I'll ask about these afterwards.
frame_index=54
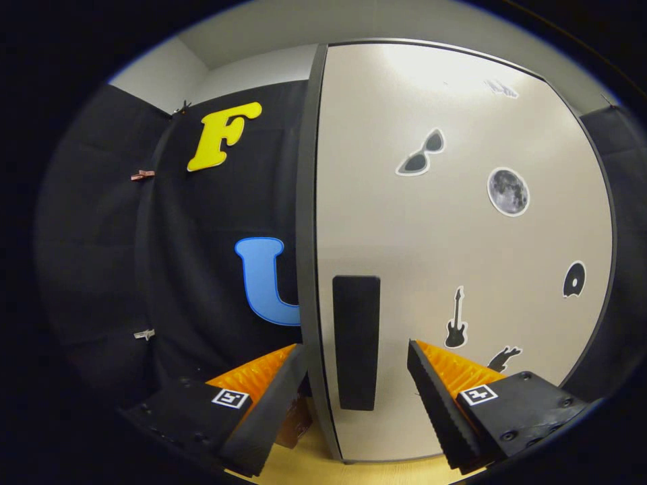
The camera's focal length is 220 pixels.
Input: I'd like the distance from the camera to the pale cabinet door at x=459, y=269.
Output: It's roughly 134 millimeters from the lens.
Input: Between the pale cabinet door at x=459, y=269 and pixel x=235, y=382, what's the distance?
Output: I'd say 163 millimeters.
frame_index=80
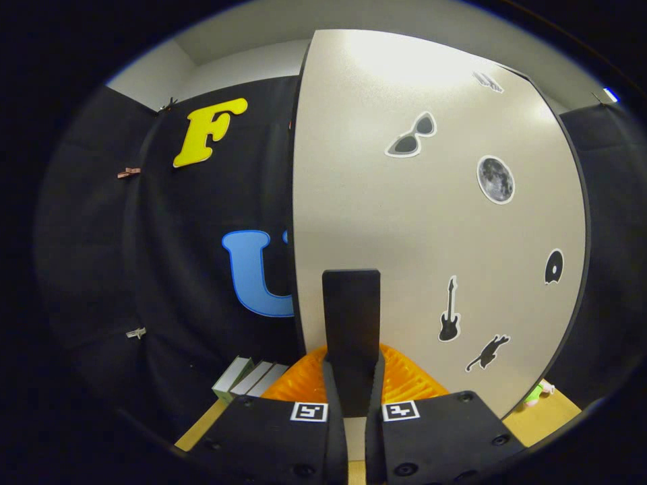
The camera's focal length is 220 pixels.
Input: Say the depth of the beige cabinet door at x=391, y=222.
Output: It's about 138 millimeters away.
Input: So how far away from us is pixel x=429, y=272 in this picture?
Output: It's about 136 millimeters away.
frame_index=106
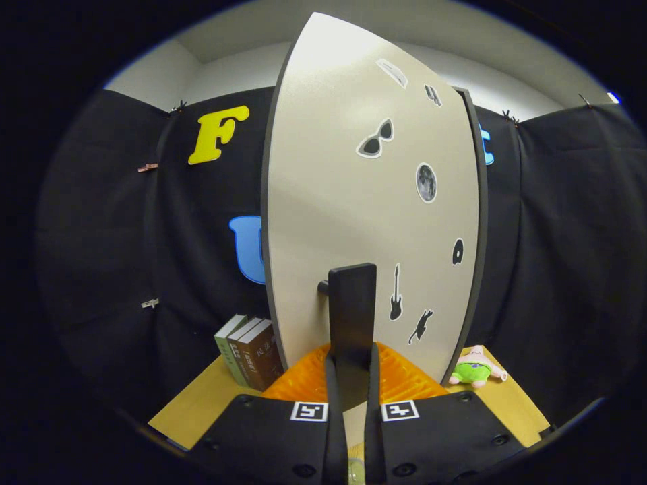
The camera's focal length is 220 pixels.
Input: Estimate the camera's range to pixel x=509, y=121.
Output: Depth: 375 millimeters.
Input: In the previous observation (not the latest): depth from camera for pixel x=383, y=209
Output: Around 139 millimeters.
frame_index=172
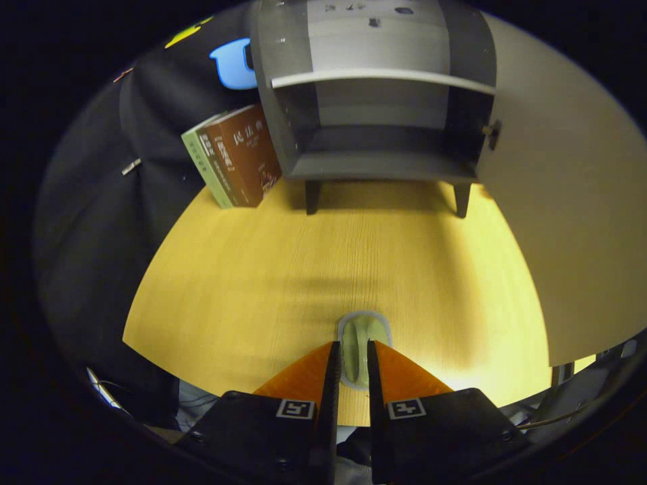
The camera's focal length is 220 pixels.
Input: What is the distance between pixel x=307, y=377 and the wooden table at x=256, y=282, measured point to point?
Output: ~226 millimeters
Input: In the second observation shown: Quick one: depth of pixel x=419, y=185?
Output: Roughly 135 millimeters.
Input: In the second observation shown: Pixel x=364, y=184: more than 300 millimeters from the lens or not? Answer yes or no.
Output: no
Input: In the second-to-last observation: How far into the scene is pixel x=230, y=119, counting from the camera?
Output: Close to 469 millimeters.
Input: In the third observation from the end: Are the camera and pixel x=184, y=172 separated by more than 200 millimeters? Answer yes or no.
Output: yes
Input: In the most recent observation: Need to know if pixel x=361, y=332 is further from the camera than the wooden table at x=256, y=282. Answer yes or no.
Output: no
